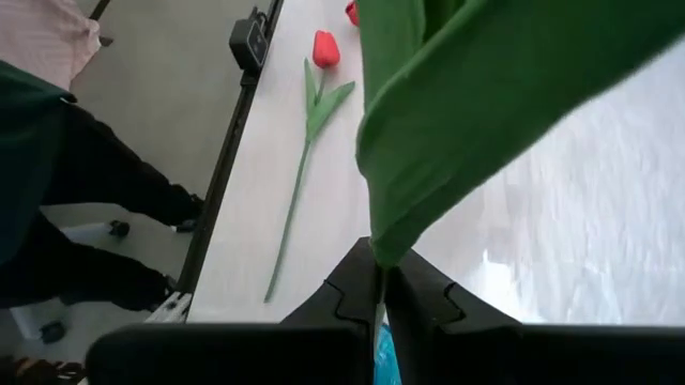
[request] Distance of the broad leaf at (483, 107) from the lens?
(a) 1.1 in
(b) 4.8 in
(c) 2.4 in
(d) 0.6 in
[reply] c
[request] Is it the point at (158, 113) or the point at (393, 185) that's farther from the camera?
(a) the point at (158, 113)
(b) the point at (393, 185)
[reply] a
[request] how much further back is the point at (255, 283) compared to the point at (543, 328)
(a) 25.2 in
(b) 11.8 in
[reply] b
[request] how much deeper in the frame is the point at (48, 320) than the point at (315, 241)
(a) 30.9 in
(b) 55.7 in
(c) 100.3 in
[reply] a
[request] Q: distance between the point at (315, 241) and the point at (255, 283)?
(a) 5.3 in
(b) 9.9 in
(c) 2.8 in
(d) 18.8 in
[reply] c
